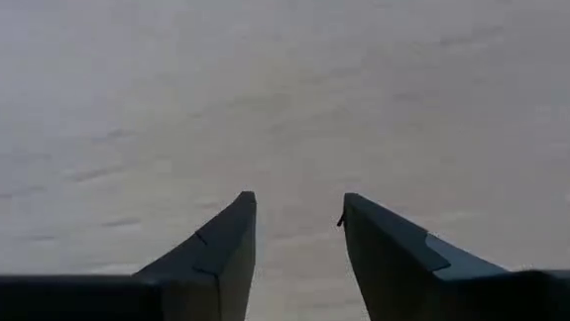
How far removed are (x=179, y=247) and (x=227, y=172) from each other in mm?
87

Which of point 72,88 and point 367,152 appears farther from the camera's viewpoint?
point 72,88

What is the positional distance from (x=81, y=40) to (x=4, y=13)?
49mm

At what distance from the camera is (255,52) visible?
0.467ft

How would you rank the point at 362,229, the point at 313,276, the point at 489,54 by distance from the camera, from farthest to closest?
the point at 313,276 → the point at 489,54 → the point at 362,229

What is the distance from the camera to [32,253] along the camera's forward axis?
0.614 feet

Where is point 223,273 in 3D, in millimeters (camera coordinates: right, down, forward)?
(-12, 22, 61)

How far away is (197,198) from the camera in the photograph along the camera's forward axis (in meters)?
0.159

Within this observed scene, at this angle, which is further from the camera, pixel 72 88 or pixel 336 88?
pixel 72 88

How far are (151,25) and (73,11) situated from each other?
44 millimetres

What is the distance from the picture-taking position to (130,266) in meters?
0.174

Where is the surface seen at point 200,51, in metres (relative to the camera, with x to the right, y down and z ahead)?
(-0.039, -0.051, 0.147)

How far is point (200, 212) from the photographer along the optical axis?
0.524 feet

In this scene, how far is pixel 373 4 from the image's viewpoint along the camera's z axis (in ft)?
0.425

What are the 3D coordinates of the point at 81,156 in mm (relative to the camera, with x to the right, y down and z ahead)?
(-109, -2, 169)

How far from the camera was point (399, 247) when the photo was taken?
0.227ft

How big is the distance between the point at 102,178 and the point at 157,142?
4.0 centimetres

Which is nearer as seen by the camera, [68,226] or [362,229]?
[362,229]

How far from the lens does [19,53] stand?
0.551 feet

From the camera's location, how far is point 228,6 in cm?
14.2

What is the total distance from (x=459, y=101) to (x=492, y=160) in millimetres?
27

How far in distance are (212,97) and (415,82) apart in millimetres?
89

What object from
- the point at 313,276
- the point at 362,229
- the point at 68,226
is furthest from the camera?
the point at 68,226
